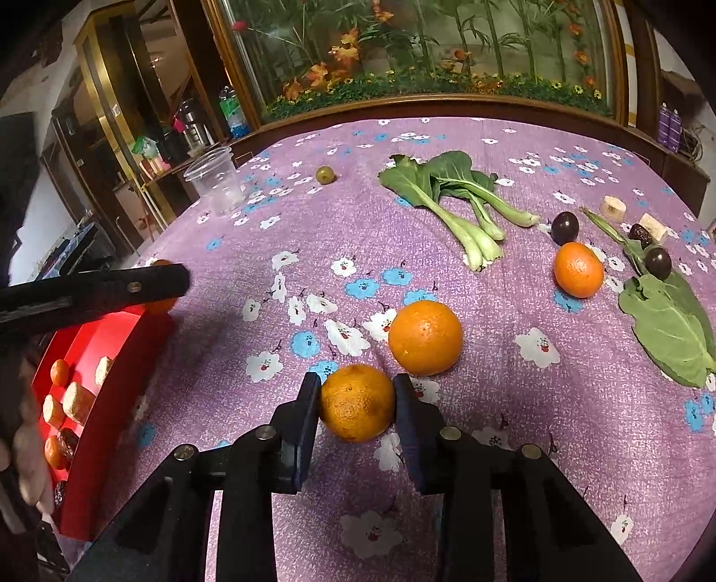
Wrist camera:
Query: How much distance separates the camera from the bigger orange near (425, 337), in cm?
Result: I'd estimate 11.4 centimeters.
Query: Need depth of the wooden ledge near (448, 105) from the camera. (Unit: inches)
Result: 33.4 inches from the camera.
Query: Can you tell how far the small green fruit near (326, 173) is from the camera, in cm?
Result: The camera is 30.7 centimeters from the small green fruit near (326, 173).
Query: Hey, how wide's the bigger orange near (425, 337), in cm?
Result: It's about 3.5 centimeters across.
